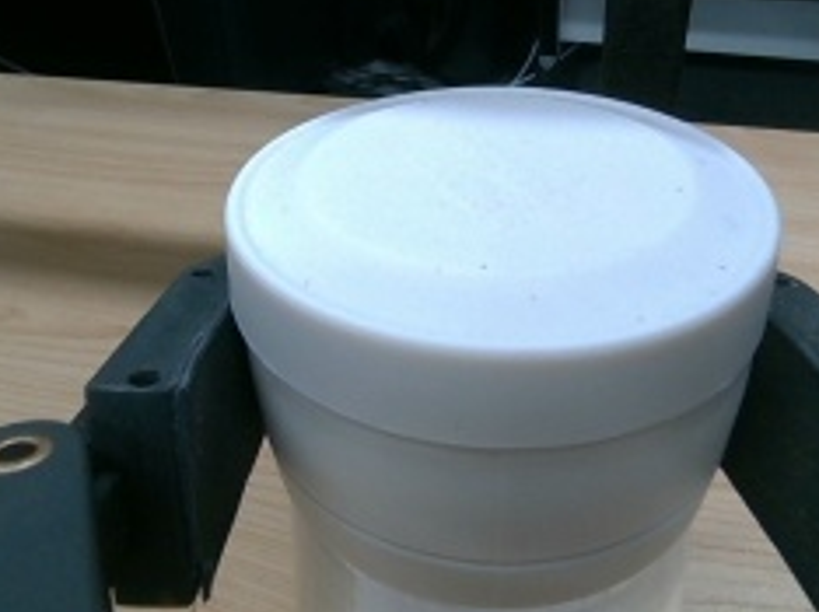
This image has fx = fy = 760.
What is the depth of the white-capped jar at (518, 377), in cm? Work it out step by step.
Real span ≈ 4.8 cm
Edge pixels: (258, 381), (745, 375)
Span in pixels = sqrt((745 - 258)^2 + (381 - 375)^2) = 487 px
Distance = focal length * real span / span in pixels = 760 * 4.8 / 487 = 7.5 cm
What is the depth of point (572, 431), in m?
0.07
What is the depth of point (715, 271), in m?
0.07
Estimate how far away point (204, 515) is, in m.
0.07
